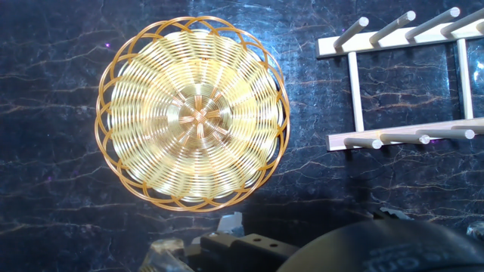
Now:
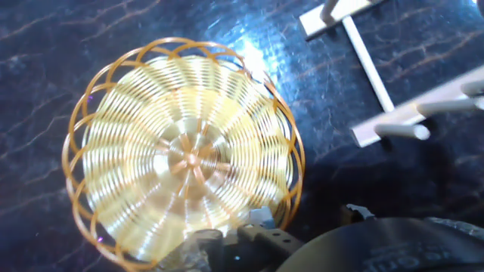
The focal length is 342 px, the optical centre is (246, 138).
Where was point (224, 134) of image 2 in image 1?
[231, 107]
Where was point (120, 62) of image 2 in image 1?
[172, 22]
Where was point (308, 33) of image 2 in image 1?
[320, 53]
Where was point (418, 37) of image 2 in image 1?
[399, 86]
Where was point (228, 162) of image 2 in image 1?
[226, 129]
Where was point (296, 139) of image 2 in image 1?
[285, 127]
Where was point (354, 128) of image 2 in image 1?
[329, 135]
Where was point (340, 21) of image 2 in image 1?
[347, 53]
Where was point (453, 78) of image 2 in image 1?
[414, 124]
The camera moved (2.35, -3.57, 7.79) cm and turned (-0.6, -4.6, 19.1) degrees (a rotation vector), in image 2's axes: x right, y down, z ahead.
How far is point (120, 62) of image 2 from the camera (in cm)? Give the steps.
Match in image 1: (172, 22)
Lens distortion: small
With the camera's turn undone = (172, 22) rotated by (0.6, 4.6, -19.1) degrees = (166, 46)
Disparity in x = 166 − 120 = 46 px
Pixels from centre = 166 − 246 = -80 px
Depth = (focal length × move right − pixels from centre × move ahead) ÷ disparity = (342 × 2.35 − (-80) × 7.79) ÷ 46 = (803.7 − (-623.2)) ÷ 46 = 1426.9 ÷ 46 = 31.0 cm
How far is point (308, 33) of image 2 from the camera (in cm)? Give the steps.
Match in image 1: (320, 53)
Lens distortion: small
With the camera's turn undone = (320, 53) rotated by (0.6, 4.6, -19.1) degrees = (316, 23)
Disparity in y = 23 − 33 = -10 px
Pixels from centre = 23 − 138 = -115 px
Depth = (focal length × move down − pixels from centre × move ahead) ÷ disparity = (342 × (-3.57) − (-115) × 7.79) ÷ (-10) = (-1220.94 − (-895.85)) ÷ (-10) = -325.09 ÷ (-10) = 32.5 cm
